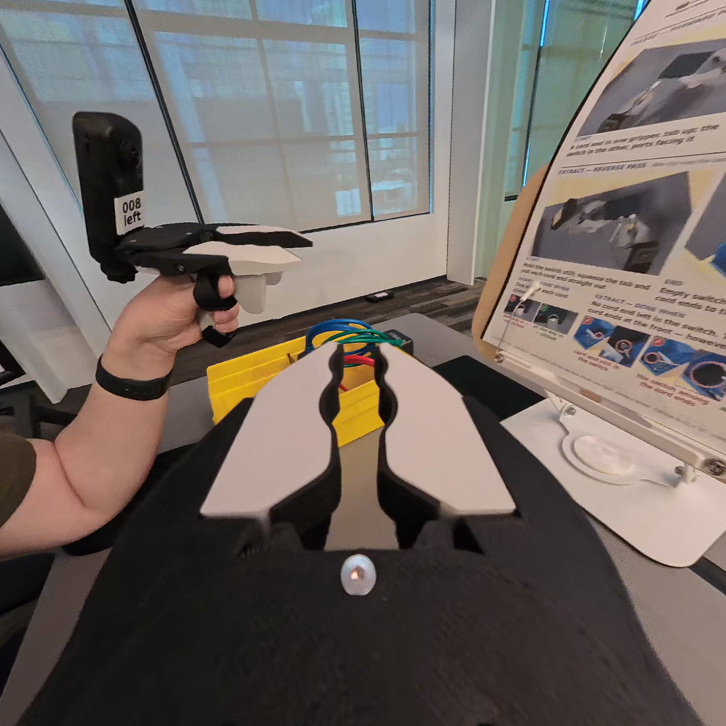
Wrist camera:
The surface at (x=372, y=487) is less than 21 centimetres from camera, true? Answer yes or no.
no

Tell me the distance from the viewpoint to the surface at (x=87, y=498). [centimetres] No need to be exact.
35 centimetres

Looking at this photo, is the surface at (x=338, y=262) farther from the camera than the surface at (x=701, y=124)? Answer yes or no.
yes

